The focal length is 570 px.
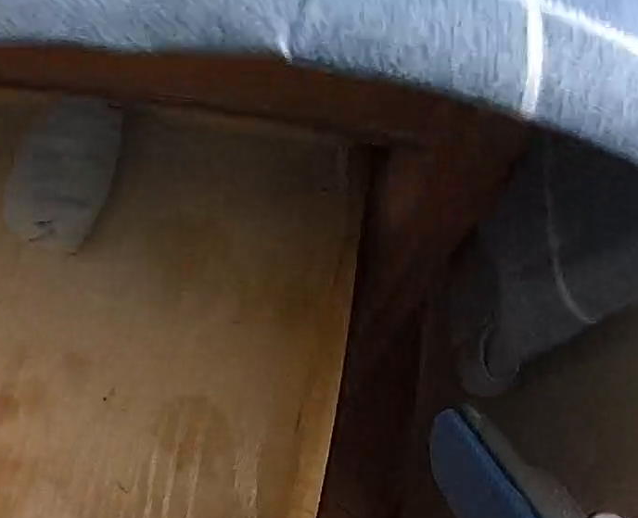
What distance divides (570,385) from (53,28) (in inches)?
7.76

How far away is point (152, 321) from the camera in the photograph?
0.28m

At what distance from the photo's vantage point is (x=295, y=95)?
0.17 m

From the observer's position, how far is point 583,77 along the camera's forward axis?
85 millimetres

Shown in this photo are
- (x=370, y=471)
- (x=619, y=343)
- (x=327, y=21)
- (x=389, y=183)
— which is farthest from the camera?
(x=370, y=471)

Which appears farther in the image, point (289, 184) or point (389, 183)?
point (289, 184)

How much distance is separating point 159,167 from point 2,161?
102 millimetres

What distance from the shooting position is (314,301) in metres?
0.30

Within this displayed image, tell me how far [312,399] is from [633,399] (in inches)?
4.53

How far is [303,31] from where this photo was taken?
7.9cm

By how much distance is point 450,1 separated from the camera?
0.272 feet

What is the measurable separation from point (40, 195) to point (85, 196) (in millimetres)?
25

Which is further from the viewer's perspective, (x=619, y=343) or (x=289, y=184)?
(x=289, y=184)

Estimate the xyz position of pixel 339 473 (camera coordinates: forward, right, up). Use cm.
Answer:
(50.7, 2.5, -19.7)

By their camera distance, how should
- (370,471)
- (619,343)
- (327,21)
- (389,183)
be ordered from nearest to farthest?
(327,21) < (619,343) < (389,183) < (370,471)

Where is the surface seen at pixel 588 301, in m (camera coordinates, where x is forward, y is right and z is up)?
(0.149, 0.077, -0.012)

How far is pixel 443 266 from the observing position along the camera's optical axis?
0.803 feet

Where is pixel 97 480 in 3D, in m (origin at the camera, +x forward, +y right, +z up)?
(0.241, -0.099, -0.106)

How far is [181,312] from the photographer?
0.29 m

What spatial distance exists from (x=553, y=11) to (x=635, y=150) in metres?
0.03

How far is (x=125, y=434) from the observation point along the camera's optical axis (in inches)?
10.00

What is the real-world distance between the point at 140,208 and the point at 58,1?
23.9 centimetres

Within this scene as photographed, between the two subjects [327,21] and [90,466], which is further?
[90,466]
